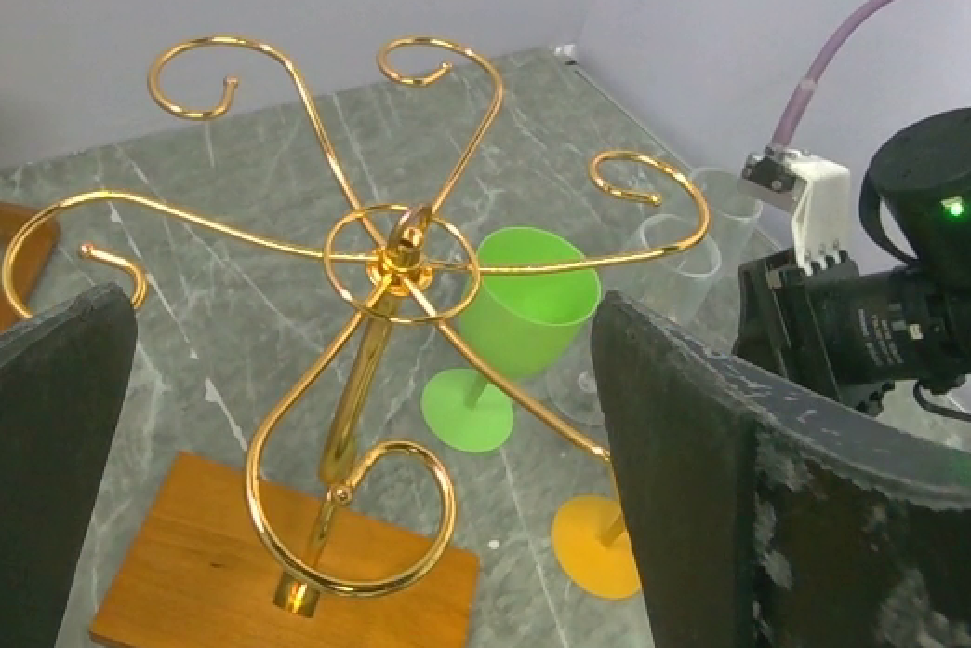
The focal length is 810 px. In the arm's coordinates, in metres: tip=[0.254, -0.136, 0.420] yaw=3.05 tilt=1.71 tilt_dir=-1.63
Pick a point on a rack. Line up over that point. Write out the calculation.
Rack: pixel (387, 259)
Spot straight below the gripper: below the image
Gap right in the image ≈ 0.023 m
Gap up in the image ≈ 0.100 m
Image right, in the arm's axes = (cos(yaw), sin(yaw)) = (cos(3.05), sin(3.05)) = (-0.996, 0.091)
Image up, in the arm's axes = (-sin(yaw), cos(yaw)) = (-0.091, -0.996)
Move = gap right · image right + gap up · image up = 0.023 · (-0.996, 0.091) + 0.100 · (-0.091, -0.996) = (-0.032, -0.098) m
Target = tip + move = (0.254, -0.136) + (-0.032, -0.098) = (0.222, -0.234) m
Distance to move = √((-0.032)² + (-0.098)²) = 0.103 m
Lined up before the move (within 0.02 m)? 0.103 ≥ 0.02, so no
